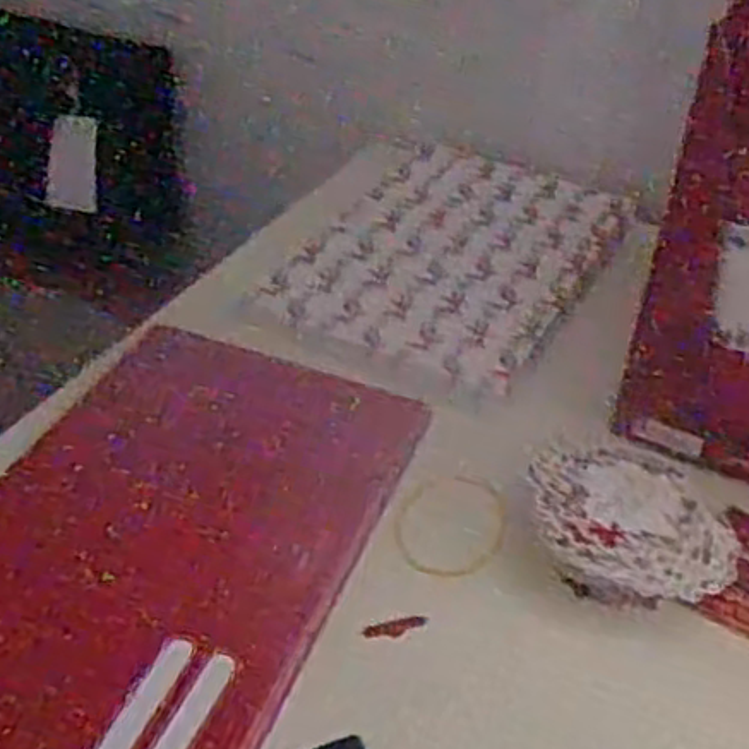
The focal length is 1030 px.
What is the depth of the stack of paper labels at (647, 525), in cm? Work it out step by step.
Edges: (535, 533), (736, 534)
Physical span ≈ 9.5 cm
Apparent span = √((736 - 535)² + (534 - 533)²) = 201 px
Depth = focal length × physical span / apparent span = 1030 × 9.5 / 201 = 48.7 cm
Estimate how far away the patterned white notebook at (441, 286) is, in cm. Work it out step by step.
Edges: (249, 309), (632, 204)
Physical span ≈ 27.0 cm
Apparent span = √((632 - 249)² + (309 - 204)²) = 397 px
Depth = focal length × physical span / apparent span = 1030 × 27.0 / 397 = 70.1 cm
